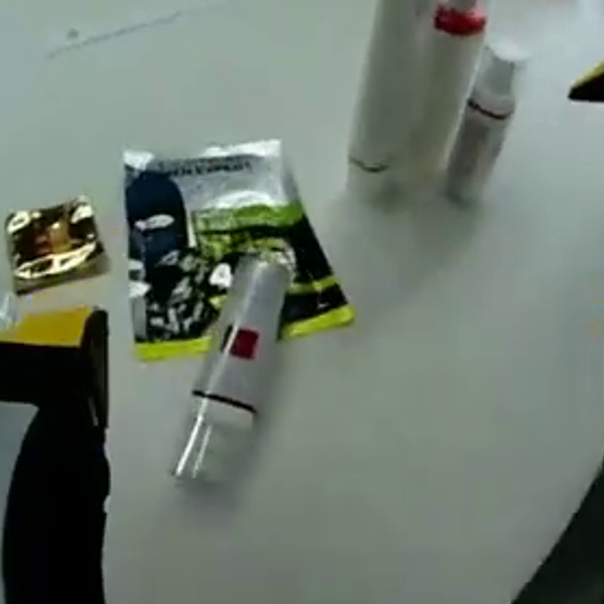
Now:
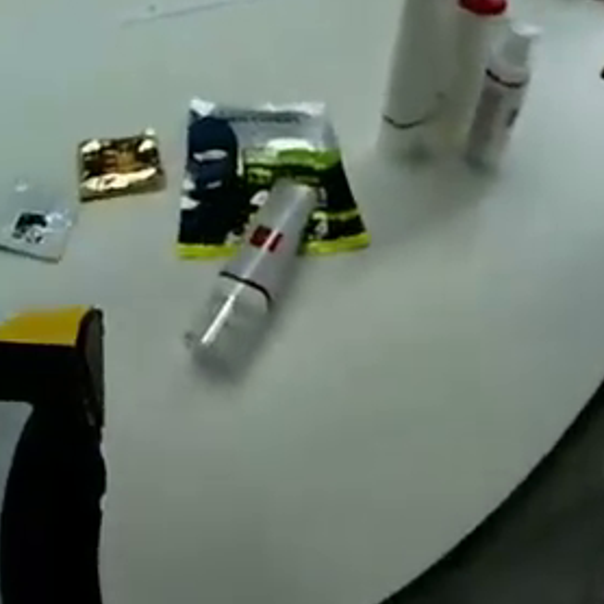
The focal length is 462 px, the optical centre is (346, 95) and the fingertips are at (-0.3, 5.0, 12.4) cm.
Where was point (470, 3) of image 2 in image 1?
[447, 23]
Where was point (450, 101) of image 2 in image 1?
[426, 133]
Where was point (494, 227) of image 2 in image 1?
[483, 276]
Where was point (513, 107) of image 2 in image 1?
[499, 139]
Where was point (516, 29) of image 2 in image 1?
[496, 51]
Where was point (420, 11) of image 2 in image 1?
[393, 38]
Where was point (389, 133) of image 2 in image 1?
[359, 177]
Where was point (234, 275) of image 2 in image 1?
[209, 394]
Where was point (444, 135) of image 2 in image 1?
[417, 168]
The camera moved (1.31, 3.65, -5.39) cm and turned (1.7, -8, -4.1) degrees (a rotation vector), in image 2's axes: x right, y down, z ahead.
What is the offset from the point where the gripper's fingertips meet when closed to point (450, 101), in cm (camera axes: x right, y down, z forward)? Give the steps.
In image 1: (426, 133)
Lens distortion: small
Corrected for the turn = (426, 133) rotated by (-1.7, 8, 4.1) degrees = (491, 157)
Parallax in y = 157 - 101 = 56 px
Pixels from centre = 157 - 95 = 62 px
Depth = (focal length · move down - pixels from centre · move ahead) / parallax = (462 · 3.65 - 62 · (-5.39)) / 56 = (1686.3 - (-334.18)) / 56 = 2020.48 / 56 = 36.1 cm
Right of the camera ≈ 8.3 cm
Down from the camera ≈ 0.4 cm
Offset = (right, down, depth) - fingertips = (8.3, 0.4, 36.1) - (-0.3, 5.0, 12.4) = (8.6, -4.6, 23.7) cm
Between the fingers? no
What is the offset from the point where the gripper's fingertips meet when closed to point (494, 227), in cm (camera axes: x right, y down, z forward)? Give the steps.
In image 1: (483, 276)
Lens distortion: too large to triangulate
Depth ≈ 30.8 cm
Right of the camera ≈ 10.5 cm
Down from the camera ≈ 9.4 cm
Offset = (right, down, depth) - fingertips = (10.5, 9.4, 30.8) - (-0.3, 5.0, 12.4) = (10.8, 4.4, 18.4) cm
Between the fingers? no
